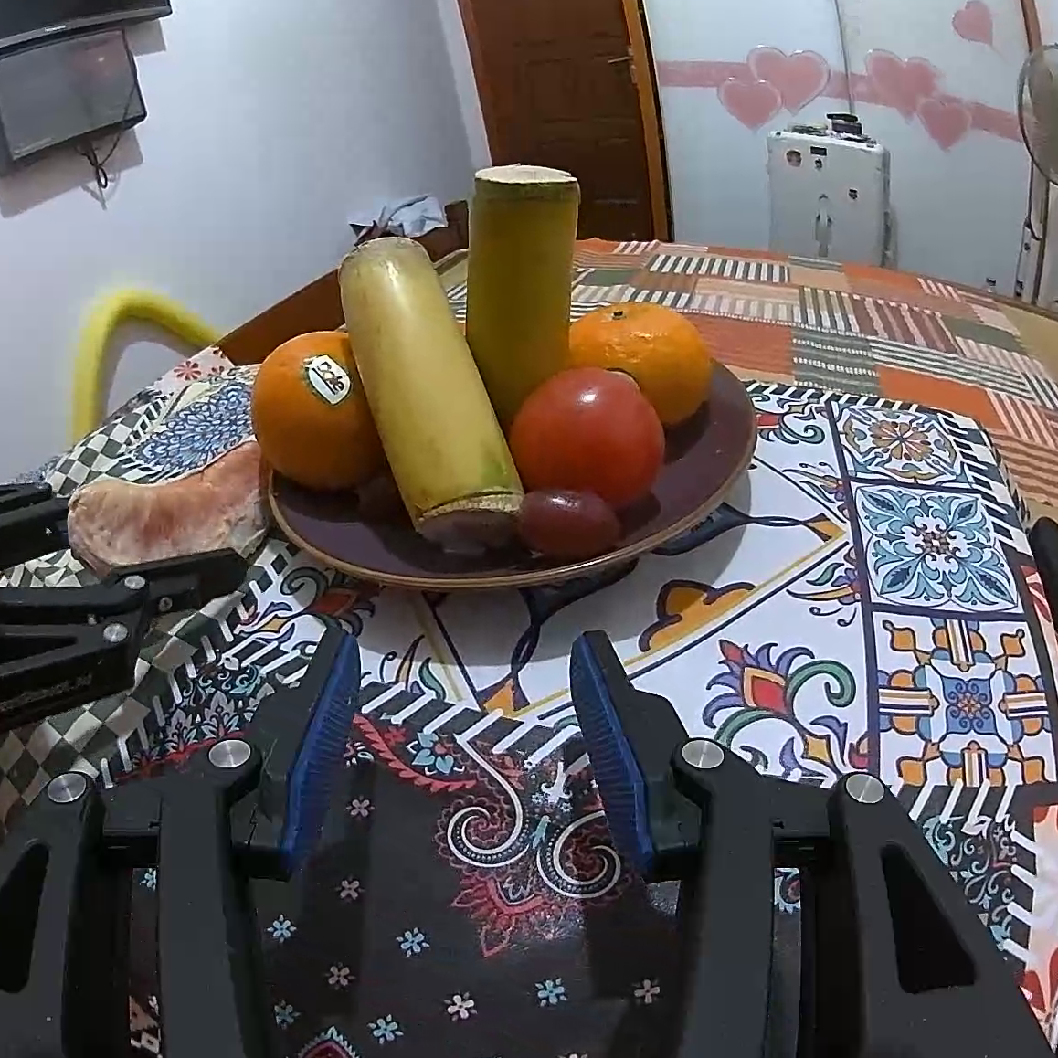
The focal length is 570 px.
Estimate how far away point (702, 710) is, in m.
0.133
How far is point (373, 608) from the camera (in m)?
0.184
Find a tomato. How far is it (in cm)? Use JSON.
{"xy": [591, 434], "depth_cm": 15.6}
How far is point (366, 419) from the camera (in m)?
0.192
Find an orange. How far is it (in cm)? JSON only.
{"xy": [651, 343], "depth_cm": 18.6}
